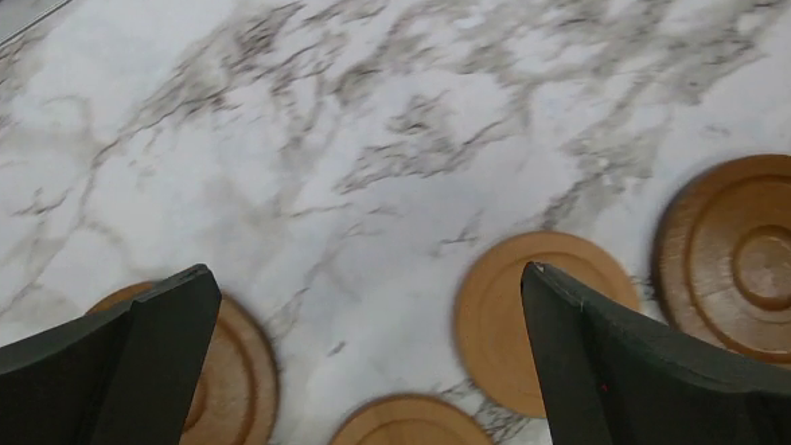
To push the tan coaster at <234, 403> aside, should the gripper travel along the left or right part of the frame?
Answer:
left
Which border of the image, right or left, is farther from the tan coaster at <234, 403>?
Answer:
right
